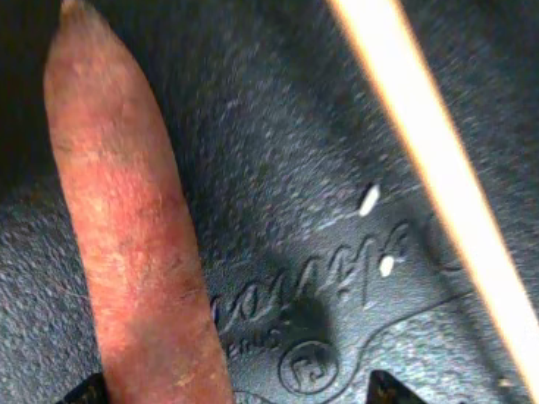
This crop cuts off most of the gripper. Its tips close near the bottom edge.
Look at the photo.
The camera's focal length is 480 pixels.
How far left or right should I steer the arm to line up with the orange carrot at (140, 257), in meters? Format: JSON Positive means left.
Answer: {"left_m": 0.017}
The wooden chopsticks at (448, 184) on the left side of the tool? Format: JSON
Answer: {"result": false}
